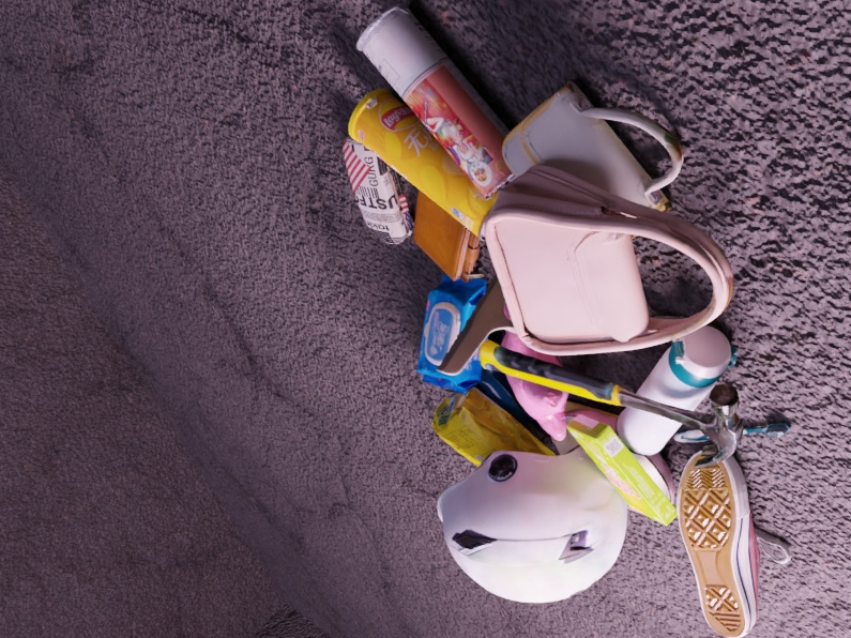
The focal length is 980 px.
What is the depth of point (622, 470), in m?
1.205
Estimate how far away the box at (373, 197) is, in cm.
128.7
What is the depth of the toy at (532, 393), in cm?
124.0
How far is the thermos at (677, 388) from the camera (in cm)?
111.1
